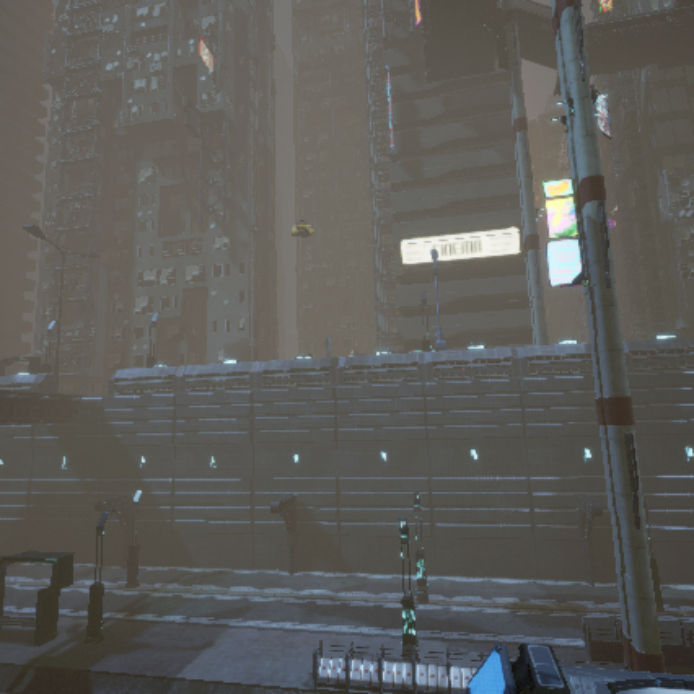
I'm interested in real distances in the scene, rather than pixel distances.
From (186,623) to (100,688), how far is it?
559 centimetres

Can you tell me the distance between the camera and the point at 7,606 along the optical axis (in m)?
28.8

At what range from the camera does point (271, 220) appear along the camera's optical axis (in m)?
61.9

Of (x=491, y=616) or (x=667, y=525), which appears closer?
(x=491, y=616)

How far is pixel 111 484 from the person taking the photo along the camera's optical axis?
37.9 m

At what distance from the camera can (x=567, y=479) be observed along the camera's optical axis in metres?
32.0

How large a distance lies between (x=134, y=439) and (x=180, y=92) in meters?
40.1

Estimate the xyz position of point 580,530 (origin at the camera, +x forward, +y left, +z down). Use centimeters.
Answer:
(3108, -1356, 1063)

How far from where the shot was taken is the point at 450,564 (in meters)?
32.9

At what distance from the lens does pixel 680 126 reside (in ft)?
145

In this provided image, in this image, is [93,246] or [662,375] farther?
[93,246]

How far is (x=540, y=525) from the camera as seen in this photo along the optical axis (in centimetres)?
3204

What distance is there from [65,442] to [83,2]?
53.2 meters

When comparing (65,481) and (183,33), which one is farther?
(183,33)

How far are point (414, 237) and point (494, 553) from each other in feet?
89.1

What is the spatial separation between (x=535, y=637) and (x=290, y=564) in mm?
15805

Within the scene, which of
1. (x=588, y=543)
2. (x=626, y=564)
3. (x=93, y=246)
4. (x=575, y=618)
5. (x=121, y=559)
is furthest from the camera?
(x=93, y=246)

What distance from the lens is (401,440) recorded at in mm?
34435

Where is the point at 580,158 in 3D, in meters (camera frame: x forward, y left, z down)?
(21.84, -9.73, -7.88)

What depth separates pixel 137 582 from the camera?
3185cm

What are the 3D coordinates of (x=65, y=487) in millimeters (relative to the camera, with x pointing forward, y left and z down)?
(38594, 21003, 10476)

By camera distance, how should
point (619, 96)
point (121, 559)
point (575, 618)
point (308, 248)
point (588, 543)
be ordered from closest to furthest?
point (575, 618), point (588, 543), point (121, 559), point (619, 96), point (308, 248)

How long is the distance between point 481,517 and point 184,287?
37755mm
